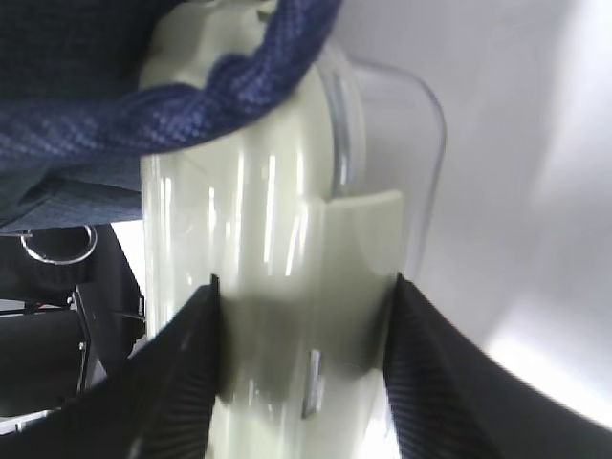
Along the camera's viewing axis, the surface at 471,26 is 13.8 cm out.
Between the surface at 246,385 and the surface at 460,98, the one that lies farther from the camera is the surface at 460,98.
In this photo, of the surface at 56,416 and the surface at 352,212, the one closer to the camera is the surface at 56,416.
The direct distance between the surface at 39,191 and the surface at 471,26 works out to 16.1 cm.
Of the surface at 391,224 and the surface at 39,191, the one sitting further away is the surface at 39,191.
